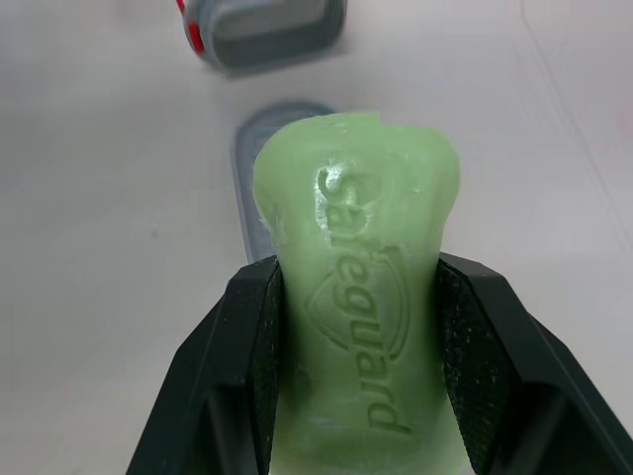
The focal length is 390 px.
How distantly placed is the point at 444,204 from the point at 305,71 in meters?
0.14

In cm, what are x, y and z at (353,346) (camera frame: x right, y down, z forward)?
(0.7, 2.2, 7.9)

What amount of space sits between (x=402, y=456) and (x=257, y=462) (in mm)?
33

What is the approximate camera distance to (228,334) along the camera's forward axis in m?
0.06

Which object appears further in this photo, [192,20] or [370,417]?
[192,20]

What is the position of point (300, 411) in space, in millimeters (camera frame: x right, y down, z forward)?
(-4, 37, 81)

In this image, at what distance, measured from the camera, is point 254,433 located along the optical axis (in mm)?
63

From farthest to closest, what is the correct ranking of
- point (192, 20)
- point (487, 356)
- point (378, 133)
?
point (192, 20) > point (378, 133) > point (487, 356)

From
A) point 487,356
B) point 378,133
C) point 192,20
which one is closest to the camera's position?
point 487,356

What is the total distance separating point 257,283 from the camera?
0.07m

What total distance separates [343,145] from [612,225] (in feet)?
0.52

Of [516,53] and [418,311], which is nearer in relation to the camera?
[418,311]

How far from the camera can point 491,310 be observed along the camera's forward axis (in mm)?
66

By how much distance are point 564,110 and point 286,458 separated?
211 mm

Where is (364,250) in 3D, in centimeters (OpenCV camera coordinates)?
(0.9, 0.3, 8.0)

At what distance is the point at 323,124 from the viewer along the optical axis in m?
0.09

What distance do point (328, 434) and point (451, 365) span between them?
0.03m

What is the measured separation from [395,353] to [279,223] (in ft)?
0.12

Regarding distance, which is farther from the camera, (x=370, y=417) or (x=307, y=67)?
(x=307, y=67)

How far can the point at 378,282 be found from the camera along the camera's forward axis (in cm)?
8.0

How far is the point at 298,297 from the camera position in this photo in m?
0.08

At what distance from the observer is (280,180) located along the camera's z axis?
8.6 cm

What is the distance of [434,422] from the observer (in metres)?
0.08
